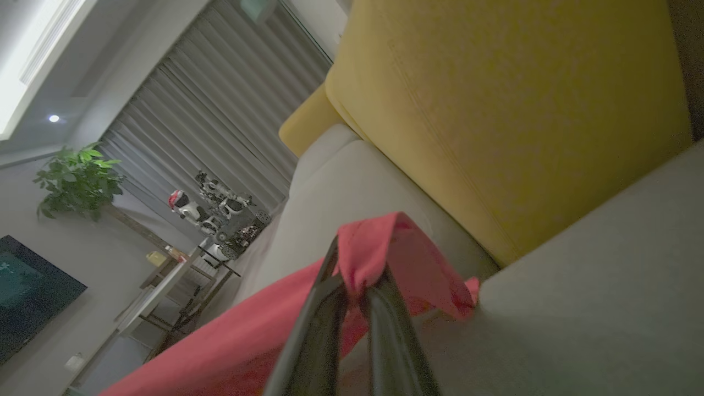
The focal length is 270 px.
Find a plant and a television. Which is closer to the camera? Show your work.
Plant: pixel (79, 177), depth ~ 252.9 cm
Television: pixel (52, 290), depth ~ 206.2 cm
Compare the depths: 206.2 < 252.9
Answer: television
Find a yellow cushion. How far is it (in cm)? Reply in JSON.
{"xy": [514, 97], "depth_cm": 27.9}
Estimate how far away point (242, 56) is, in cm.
302.5
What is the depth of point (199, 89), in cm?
311.0
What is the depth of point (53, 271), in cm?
215.2
